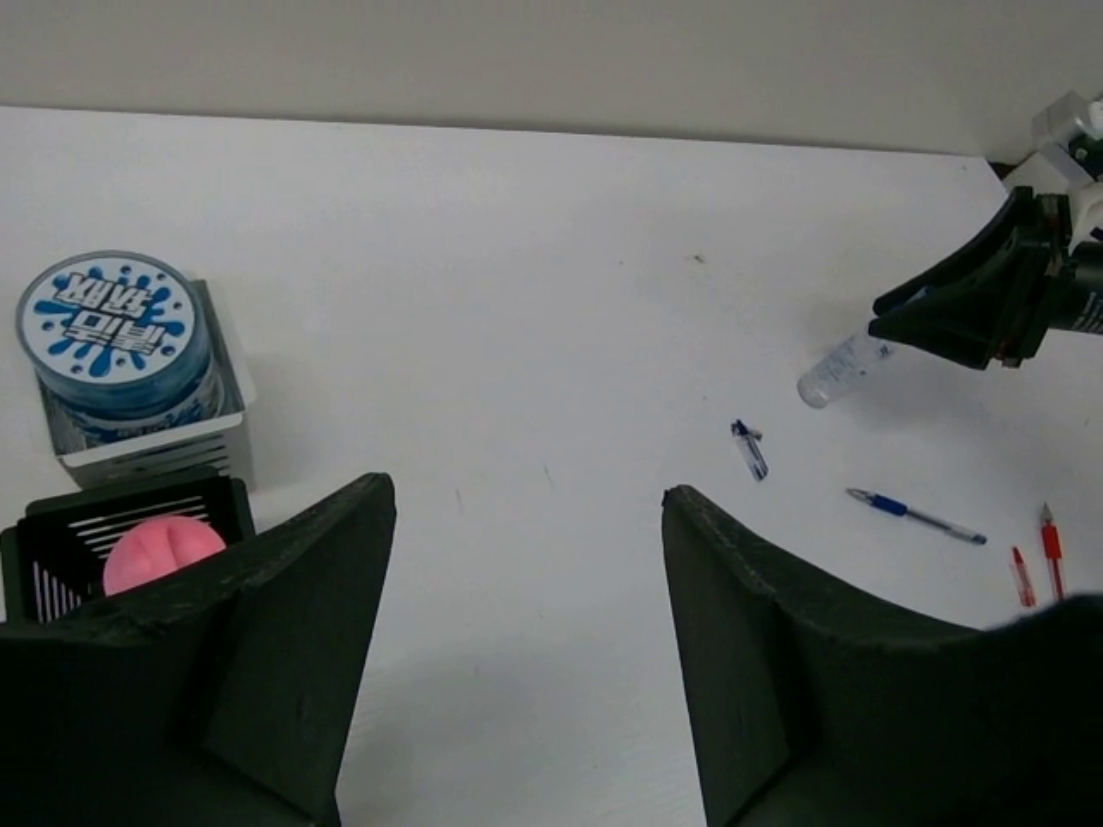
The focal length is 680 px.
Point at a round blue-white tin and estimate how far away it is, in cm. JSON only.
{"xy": [109, 323], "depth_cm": 26.3}
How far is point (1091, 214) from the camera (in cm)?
39.0
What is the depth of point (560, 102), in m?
0.587
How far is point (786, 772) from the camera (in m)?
0.072
